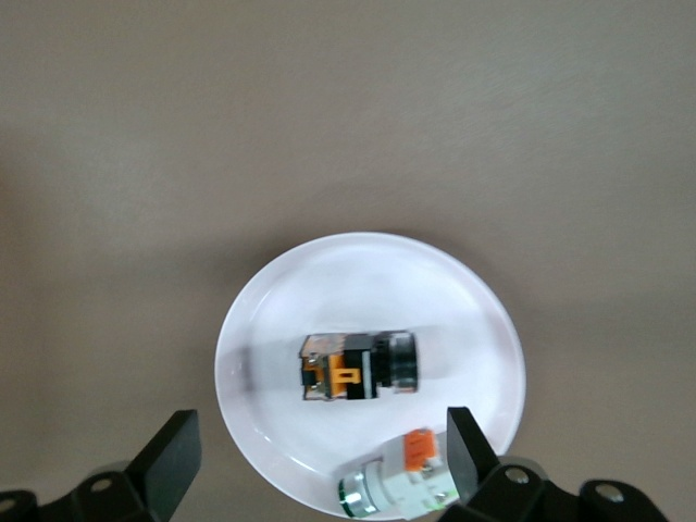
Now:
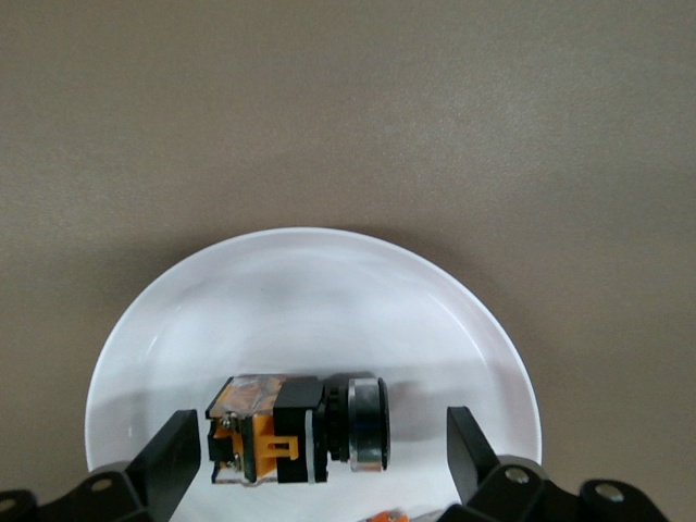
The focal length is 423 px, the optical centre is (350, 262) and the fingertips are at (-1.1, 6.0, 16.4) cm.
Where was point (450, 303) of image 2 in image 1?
[459, 282]
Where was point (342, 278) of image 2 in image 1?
[383, 266]
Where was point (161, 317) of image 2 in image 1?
[259, 296]
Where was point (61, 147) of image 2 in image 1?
[190, 181]
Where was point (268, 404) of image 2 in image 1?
[338, 348]
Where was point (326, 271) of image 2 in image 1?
[373, 261]
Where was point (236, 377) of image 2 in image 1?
[312, 335]
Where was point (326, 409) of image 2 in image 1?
[377, 351]
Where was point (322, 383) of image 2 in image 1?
[372, 337]
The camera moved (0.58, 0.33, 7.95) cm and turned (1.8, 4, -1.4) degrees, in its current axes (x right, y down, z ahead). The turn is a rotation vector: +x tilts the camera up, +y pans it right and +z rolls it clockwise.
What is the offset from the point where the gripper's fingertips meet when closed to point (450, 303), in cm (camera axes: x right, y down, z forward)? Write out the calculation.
Same point in image 1: (459, 282)
Lens distortion: small
Corrected for the turn = (459, 282) rotated by (-1.8, -4, 1.4) degrees = (428, 297)
Shift in x = 428 - 450 = -22 px
Pixels from centre = 428 - 350 = 78 px
Depth = (focal length * move right - pixels from centre * move ahead) / shift = (423 * 0.58 - 78 * 7.95) / (-22) = (245.34 - 620.1) / (-22) = -374.76 / (-22) = 17.0 cm
Right of the camera = (x - centre x) * depth / focal length = (450 - 350) * 17.0 / 423 = 4.0 cm
Down from the camera = (y - centre y) * depth / focal length = (303 - 262) * 17.0 / 423 = 1.6 cm
From the fingertips = (right, down, depth) - fingertips = (4.0, 1.6, 17.0) - (-1.1, 6.0, 16.4) = (5.1, -4.4, 0.6) cm
Is that point where the fingertips would close? no
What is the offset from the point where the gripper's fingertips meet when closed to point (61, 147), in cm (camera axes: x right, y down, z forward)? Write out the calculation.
Same point in image 1: (190, 181)
Lens distortion: small
Corrected for the turn = (190, 181) rotated by (-1.8, -4, 1.4) degrees = (158, 188)
Shift in x = 158 - 61 = 97 px
Pixels from centre = 158 - 350 = -192 px
Depth = (focal length * move right - pixels from centre * move ahead) / shift = (423 * 0.58 - (-192) * 7.95) / 97 = (245.34 - (-1526.4)) / 97 = 1771.74 / 97 = 18.3 cm
Right of the camera ~ -12.7 cm
Down from the camera ~ -5.1 cm
From the fingertips = (right, down, depth) - fingertips = (-12.7, -5.1, 18.3) - (-1.1, 6.0, 16.4) = (-11.6, -11.1, 1.9) cm
Is that point where the fingertips would close? no
